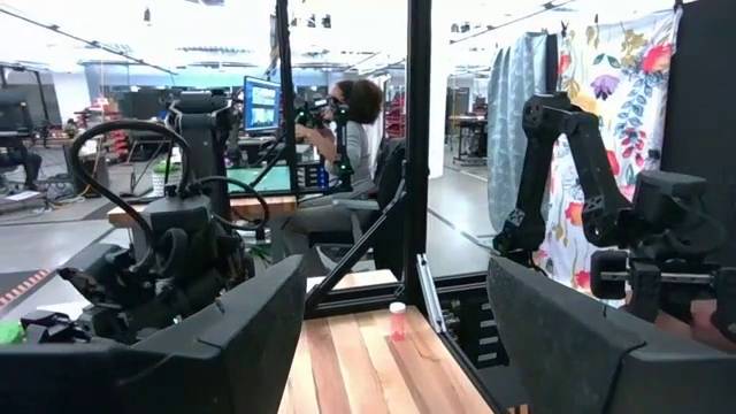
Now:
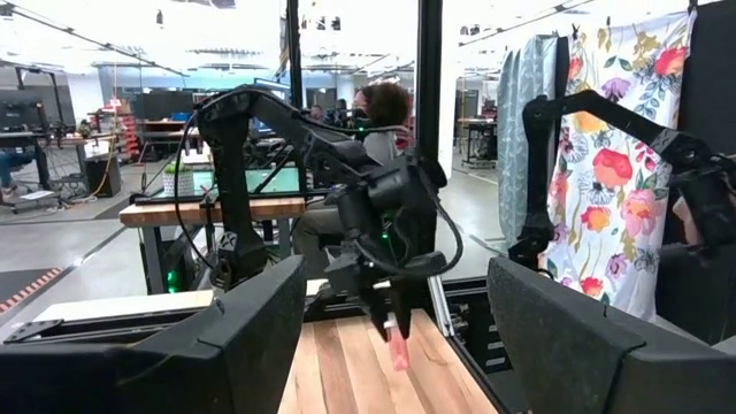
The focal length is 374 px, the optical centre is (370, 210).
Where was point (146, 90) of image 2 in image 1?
[134, 88]
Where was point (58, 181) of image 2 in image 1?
[44, 181]
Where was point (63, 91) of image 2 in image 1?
[49, 90]
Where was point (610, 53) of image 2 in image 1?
[598, 50]
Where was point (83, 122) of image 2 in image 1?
[69, 121]
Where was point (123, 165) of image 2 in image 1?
[112, 164]
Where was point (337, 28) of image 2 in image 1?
[327, 25]
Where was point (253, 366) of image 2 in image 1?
on the gripper
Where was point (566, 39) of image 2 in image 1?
[555, 37]
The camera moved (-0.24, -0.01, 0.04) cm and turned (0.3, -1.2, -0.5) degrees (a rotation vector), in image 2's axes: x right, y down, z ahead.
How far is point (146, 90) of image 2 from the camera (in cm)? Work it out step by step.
In image 1: (134, 88)
Lens distortion: small
With the camera's turn undone = (134, 88) rotated by (-0.3, 1.2, 0.5) degrees = (146, 90)
Disparity in x = 146 - 146 = 0 px, too small to triangulate
Depth by eye ≈ 474.2 cm
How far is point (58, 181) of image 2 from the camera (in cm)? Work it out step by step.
In image 1: (44, 181)
Lens distortion: small
With the camera's turn undone = (44, 181) rotated by (-0.3, 1.2, 0.5) degrees = (58, 181)
Disparity in x = 58 - 58 = 0 px, too small to triangulate
Depth by eye ≈ 489.3 cm
